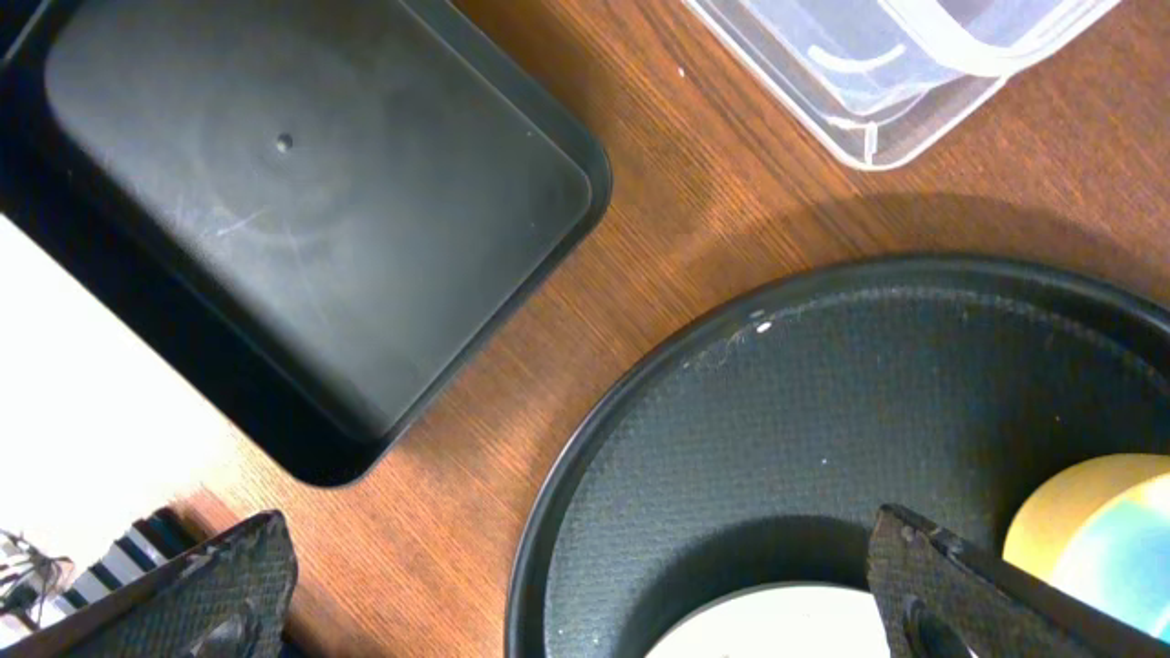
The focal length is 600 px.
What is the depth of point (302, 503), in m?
0.29
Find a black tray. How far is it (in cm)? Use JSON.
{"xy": [911, 382], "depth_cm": 26.6}
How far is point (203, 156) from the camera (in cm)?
27.6
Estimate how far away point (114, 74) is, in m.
0.28
